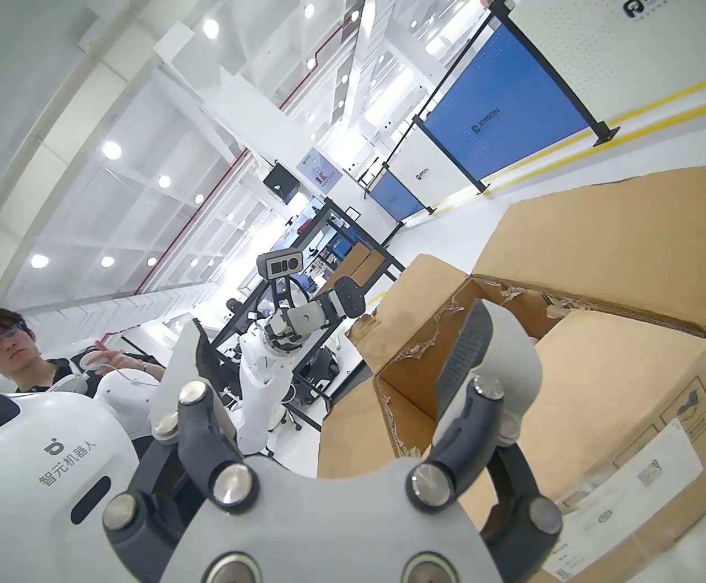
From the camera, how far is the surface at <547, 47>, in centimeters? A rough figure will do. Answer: About 147 centimeters.
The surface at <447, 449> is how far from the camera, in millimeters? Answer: About 68 millimeters.
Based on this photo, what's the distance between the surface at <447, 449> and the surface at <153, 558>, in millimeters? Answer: About 77 millimeters.
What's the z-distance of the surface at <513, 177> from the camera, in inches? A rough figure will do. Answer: About 96 inches.
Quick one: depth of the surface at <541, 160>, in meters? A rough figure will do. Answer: About 2.19 meters.
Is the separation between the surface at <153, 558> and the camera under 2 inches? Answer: No.
